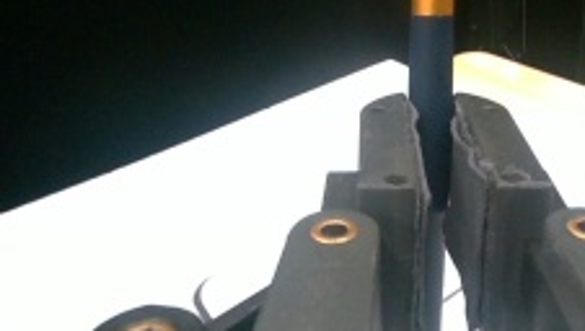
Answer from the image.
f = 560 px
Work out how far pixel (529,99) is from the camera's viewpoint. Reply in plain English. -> Roughly 43.0 cm.
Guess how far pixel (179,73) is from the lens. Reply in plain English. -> Roughly 111.6 cm from the viewpoint.
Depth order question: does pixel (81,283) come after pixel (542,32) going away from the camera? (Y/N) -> N
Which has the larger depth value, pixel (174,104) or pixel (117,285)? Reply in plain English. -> It's pixel (174,104).
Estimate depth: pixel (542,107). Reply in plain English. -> That's 41.6 cm.
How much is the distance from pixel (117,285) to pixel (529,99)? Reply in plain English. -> Estimated: 32.2 cm.
